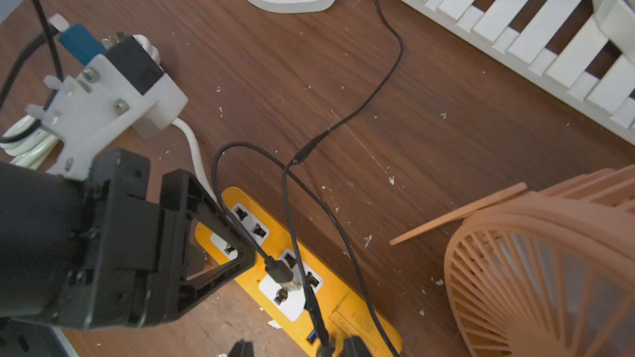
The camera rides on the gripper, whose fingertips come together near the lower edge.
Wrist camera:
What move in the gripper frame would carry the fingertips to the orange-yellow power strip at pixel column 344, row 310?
3.7 cm to the right, 4.7 cm down, 6.2 cm forward
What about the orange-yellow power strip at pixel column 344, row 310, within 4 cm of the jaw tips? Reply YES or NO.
NO
